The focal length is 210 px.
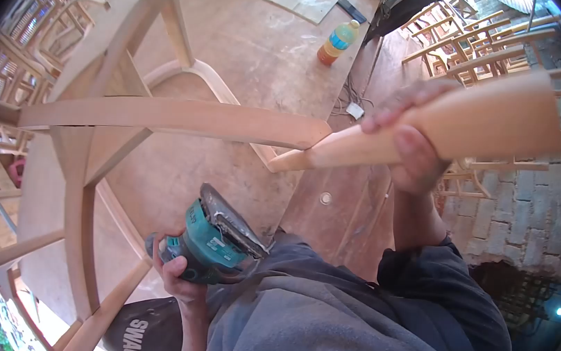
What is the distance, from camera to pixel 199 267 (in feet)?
0.881

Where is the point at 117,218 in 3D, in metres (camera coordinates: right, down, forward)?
(-0.533, 0.134, 0.537)

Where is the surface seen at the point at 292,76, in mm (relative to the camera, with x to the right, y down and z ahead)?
(43, -366, 729)

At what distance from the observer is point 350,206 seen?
158.4 centimetres

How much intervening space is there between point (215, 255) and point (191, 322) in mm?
143

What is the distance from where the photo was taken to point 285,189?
712 millimetres

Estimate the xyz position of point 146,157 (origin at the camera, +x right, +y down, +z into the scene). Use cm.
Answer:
(-43.7, -6.2, 59.7)

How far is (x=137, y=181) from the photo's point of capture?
1.935ft

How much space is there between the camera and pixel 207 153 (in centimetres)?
66.1

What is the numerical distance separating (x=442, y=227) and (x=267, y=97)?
0.645 m

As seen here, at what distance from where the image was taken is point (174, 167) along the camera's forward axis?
24.52 inches

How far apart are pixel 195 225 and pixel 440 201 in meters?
2.515

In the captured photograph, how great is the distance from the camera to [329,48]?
66.3cm

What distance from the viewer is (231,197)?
664 millimetres

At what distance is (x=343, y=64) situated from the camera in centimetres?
76.3
